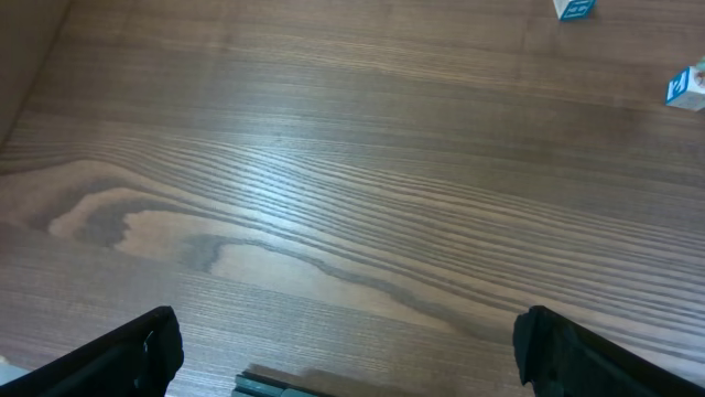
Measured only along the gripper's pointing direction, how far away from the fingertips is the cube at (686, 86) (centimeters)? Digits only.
29
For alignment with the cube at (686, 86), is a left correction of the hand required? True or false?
False
